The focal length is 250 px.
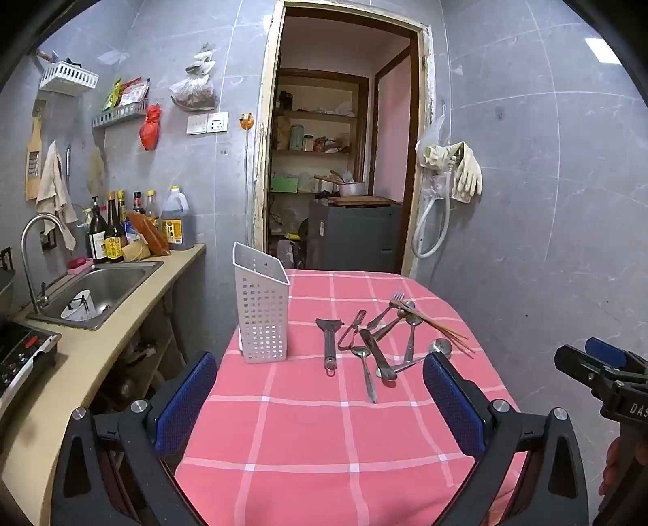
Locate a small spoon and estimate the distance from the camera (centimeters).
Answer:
(365, 370), 36.1 centimeters

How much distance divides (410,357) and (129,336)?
533 millimetres

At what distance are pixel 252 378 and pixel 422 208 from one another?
0.992 meters

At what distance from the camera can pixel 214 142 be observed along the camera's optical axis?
2.603 feet

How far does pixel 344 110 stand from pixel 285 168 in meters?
0.778

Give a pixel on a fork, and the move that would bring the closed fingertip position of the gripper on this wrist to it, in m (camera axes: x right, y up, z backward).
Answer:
(389, 310), offset (0.160, -0.032, -0.427)

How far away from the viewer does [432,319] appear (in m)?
0.479

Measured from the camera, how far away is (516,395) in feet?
1.874

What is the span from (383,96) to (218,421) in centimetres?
221.6

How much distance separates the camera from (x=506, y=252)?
67.7 centimetres

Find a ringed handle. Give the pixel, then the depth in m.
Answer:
(330, 344), 0.411 m

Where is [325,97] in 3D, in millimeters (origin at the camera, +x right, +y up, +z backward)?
(46, 1699, -1840)

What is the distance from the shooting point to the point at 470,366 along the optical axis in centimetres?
36.2

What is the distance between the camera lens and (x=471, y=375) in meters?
0.343

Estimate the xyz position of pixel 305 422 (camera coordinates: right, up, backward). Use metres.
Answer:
(-0.018, -0.169, -0.264)

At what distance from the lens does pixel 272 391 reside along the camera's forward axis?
310 millimetres

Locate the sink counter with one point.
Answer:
[97,348]

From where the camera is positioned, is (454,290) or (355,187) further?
(355,187)

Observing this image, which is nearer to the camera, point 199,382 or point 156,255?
point 199,382

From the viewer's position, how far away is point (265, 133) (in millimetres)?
827

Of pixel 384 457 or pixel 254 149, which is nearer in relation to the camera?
pixel 384 457
